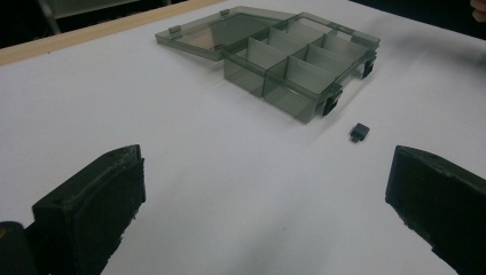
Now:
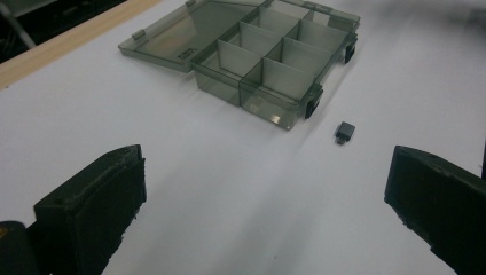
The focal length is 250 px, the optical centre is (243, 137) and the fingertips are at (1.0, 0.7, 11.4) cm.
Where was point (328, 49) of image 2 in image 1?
[349, 58]
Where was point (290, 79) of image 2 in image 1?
[311, 79]
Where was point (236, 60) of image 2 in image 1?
[263, 56]
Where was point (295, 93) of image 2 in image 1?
[315, 90]
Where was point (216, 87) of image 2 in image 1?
[242, 78]
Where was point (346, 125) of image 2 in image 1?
[361, 125]
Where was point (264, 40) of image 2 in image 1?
[290, 45]
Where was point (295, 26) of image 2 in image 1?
[320, 38]
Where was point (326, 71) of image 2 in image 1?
[346, 75]
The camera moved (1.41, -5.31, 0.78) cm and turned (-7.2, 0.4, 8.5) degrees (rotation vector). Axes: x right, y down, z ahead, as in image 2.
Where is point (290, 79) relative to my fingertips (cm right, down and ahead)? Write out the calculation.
In image 1: (311, 79)
Lens distortion: small
Corrected for the turn = (311, 79) rotated by (7.2, -0.4, -8.5) degrees = (300, 35)
Disparity in y = 35 - 79 = -44 px
Pixels from centre = 35 - 137 = -102 px
Depth = (focal length * move down - pixels from centre * move ahead) / disparity = (250 * (-5.31) - (-102) * 0.78) / (-44) = (-1327.5 - (-79.56)) / (-44) = -1247.94 / (-44) = 28.4 cm
Right of the camera = (x - centre x) * depth / focal length = (290 - 243) * 28.4 / 250 = 5.3 cm
Down from the camera = (y - centre y) * depth / focal length = (79 - 137) * 28.4 / 250 = -6.6 cm
Offset = (right, down, depth) - fingertips = (5.3, -6.6, 28.4) - (1.0, 0.7, 11.4) = (4.3, -7.3, 17.0) cm
If I closed now, would that point be between the fingertips? no
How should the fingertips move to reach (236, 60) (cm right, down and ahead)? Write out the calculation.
In image 1: (263, 56)
Lens distortion: small
Corrected for the turn = (263, 56) rotated by (7.2, -0.4, -8.5) degrees = (247, 18)
Disparity in y = 18 - 60 = -42 px
Pixels from centre = 18 - 137 = -119 px
Depth = (focal length * move down - pixels from centre * move ahead) / disparity = (250 * (-5.31) - (-119) * 0.78) / (-42) = (-1327.5 - (-92.82)) / (-42) = -1234.68 / (-42) = 29.4 cm
Right of the camera = (x - centre x) * depth / focal length = (236 - 243) * 29.4 / 250 = -0.8 cm
Down from the camera = (y - centre y) * depth / focal length = (60 - 137) * 29.4 / 250 = -9.1 cm
Offset = (right, down, depth) - fingertips = (-0.8, -9.1, 29.4) - (1.0, 0.7, 11.4) = (-1.8, -9.8, 18.0) cm
If I closed now, would that point be between the fingertips? no
